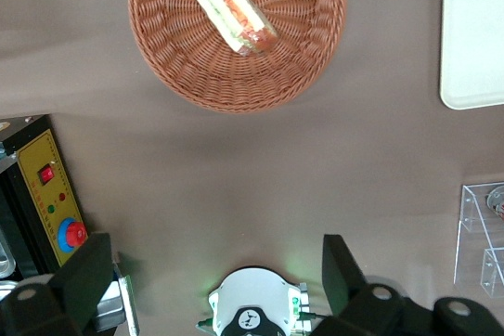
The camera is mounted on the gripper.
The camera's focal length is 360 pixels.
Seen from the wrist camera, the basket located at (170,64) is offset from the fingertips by 9.8 centimetres to the left.
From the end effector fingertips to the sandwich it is 33.6 centimetres.
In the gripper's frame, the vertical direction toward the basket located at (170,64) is up.
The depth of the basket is 53.2 centimetres.
